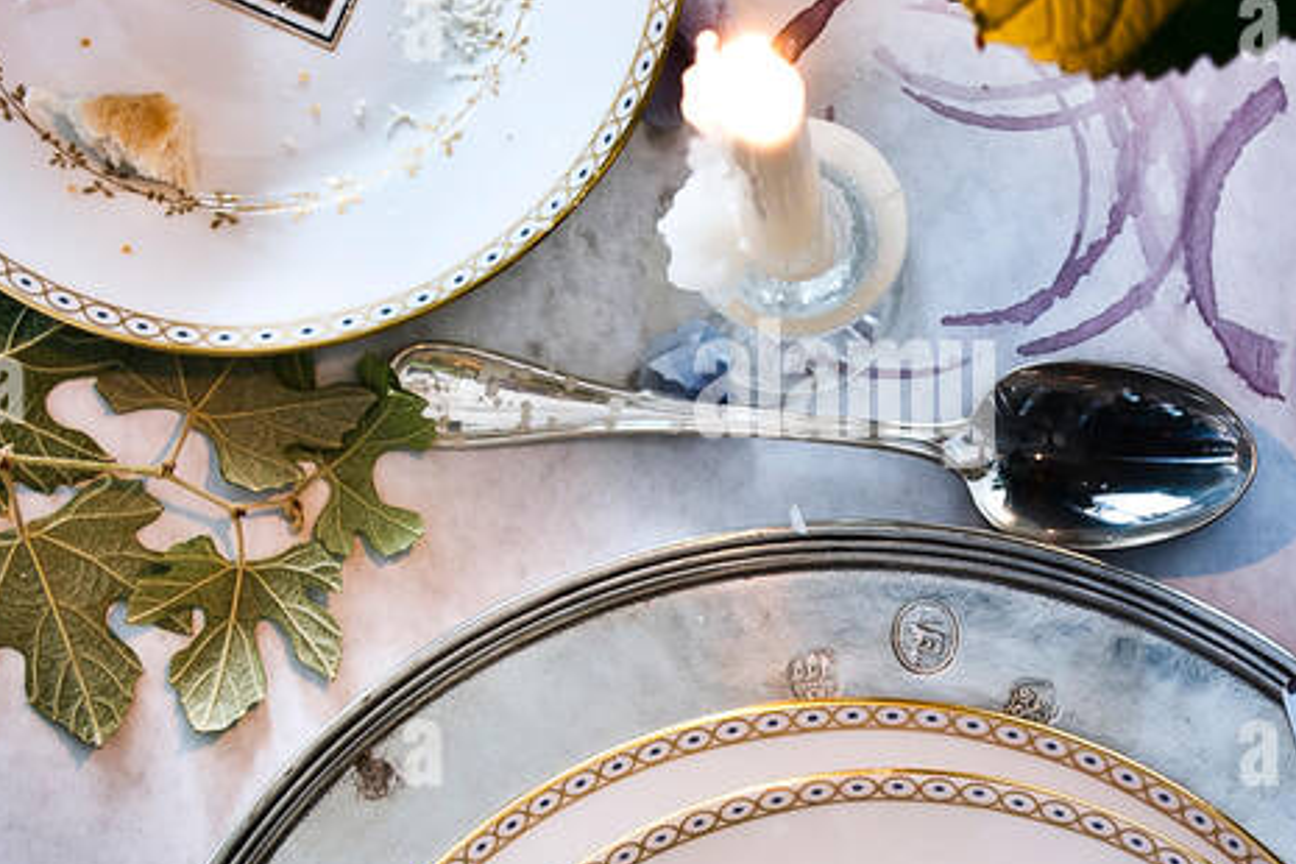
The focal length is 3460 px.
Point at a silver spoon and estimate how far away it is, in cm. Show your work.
Position in the image: (1007, 455)
Opposite edges: (402, 386), (1255, 464)
Span in the image = √((1255 - 402)² + (464 - 386)²) = 857 px
Physical span ≈ 17.9 cm
Distance = focal length · physical span / span in the image = 3460 · 17.9 / 857 = 72.3 cm
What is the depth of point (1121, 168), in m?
0.740
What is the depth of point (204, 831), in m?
0.742
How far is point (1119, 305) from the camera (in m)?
0.738
